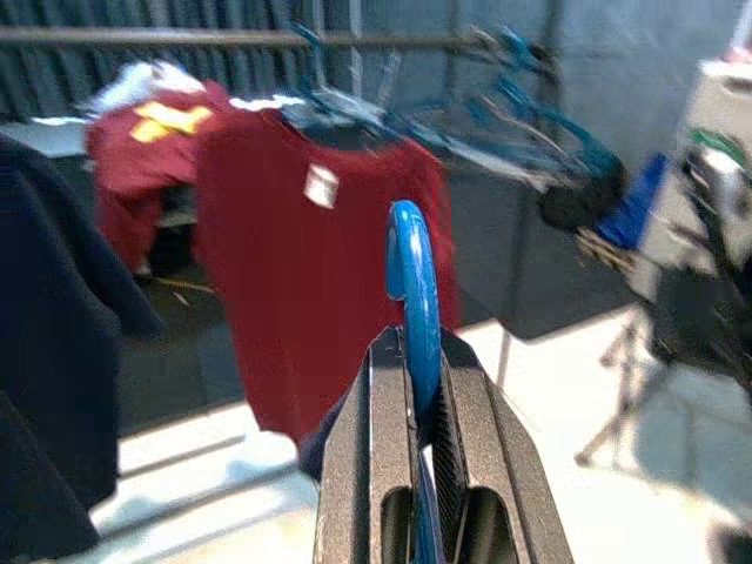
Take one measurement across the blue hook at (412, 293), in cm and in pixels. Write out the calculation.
Actual span: about 4.1 cm
Edge pixels: (399, 200), (428, 406)
Apparent span = sqrt((428 - 399)^2 + (406 - 200)^2) = 208 px
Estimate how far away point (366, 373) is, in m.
0.085
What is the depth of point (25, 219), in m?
0.562
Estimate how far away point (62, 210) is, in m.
0.610
